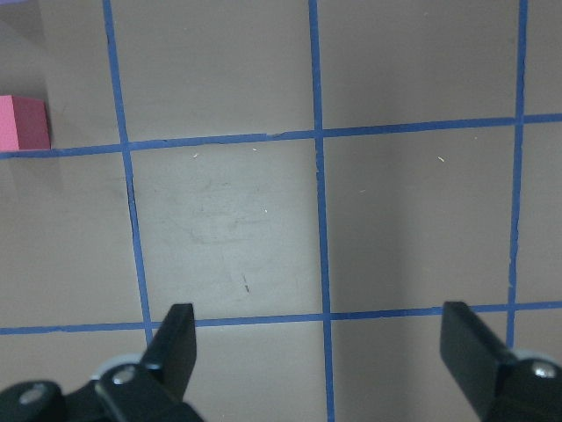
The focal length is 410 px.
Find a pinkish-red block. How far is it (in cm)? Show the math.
Pixel: (24, 132)
Edge pixels: (25, 98), (25, 149)
Size in the image = 149 − 98 = 51 px
Actual size ≈ 5.9 cm
Distance from the camera = focal length × actual size / size in the image = 410 × 5.9 / 51 = 47.4 cm
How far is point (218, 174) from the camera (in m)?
0.51
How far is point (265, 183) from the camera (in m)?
0.51
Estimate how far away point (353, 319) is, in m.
0.54
